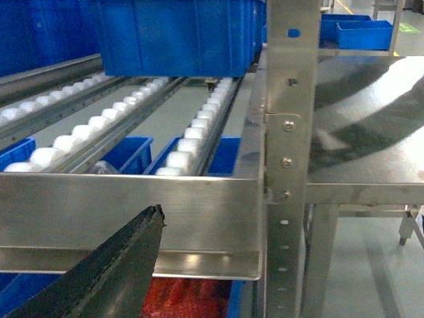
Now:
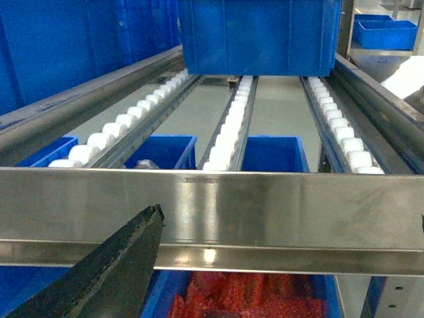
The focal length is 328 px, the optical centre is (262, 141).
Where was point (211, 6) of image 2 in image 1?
[118, 7]
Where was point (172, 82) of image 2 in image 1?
[81, 84]
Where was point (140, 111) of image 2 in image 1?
[15, 113]
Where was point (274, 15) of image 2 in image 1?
[182, 17]
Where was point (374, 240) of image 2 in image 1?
hidden
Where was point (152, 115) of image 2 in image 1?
[32, 117]
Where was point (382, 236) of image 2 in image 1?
hidden
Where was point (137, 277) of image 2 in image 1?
on the gripper
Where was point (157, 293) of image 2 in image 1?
hidden
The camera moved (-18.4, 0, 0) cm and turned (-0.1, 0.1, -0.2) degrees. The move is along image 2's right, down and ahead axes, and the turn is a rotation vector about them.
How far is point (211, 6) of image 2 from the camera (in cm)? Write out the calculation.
Match in image 1: (118, 7)
Lens distortion: small
With the camera's turn undone = (118, 7) rotated by (0.1, -0.1, 0.2) degrees = (118, 6)
Disparity in x = 118 − 211 = -93 px
Pixels from centre = 118 − 262 = -144 px
Depth = (focal length × move right − pixels from centre × move ahead) / disparity = (328 × (-18.4) − (-144) × 0) / (-93) = (-6035.2 − 0) / (-93) = -6035.2 / (-93) = 64.9 cm
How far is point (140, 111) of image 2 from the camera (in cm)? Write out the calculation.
Match in image 1: (15, 113)
Lens distortion: small
With the camera's turn undone = (15, 113) rotated by (0.1, -0.1, 0.2) degrees = (14, 112)
Disparity in x = 14 − 140 = -126 px
Pixels from centre = 14 − 262 = -248 px
Depth = (focal length × move right − pixels from centre × move ahead) / disparity = (328 × (-18.4) − (-248) × 0) / (-126) = (-6035.2 − 0) / (-126) = -6035.2 / (-126) = 47.9 cm
